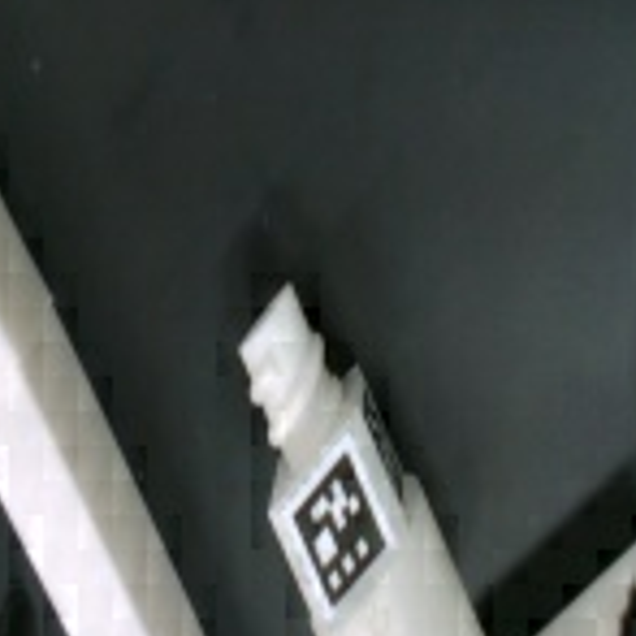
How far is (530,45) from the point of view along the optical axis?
0.21 meters

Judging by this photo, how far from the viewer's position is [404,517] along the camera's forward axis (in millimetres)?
203

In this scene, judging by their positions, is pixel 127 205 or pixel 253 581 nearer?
pixel 127 205

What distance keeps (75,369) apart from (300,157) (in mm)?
82

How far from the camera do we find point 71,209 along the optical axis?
21.3 cm

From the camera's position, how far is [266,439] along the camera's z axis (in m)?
0.23

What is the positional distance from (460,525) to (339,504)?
0.200 ft

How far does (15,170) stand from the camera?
210 millimetres

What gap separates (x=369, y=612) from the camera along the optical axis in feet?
0.65

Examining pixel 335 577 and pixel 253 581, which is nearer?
pixel 335 577

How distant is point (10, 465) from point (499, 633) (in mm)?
168

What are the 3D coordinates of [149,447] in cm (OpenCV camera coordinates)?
(-5.7, 2.5, 23.0)

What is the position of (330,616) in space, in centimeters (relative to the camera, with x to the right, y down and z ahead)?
(0.4, 5.0, 20.3)

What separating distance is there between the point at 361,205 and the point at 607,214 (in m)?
0.08

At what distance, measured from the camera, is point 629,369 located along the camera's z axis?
231mm

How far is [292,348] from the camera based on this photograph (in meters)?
0.20

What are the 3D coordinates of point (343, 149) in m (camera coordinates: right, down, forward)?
(0.008, -0.030, 0.213)

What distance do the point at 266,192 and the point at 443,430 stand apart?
0.08 metres

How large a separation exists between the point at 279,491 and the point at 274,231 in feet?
0.15

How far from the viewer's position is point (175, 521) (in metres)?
0.24
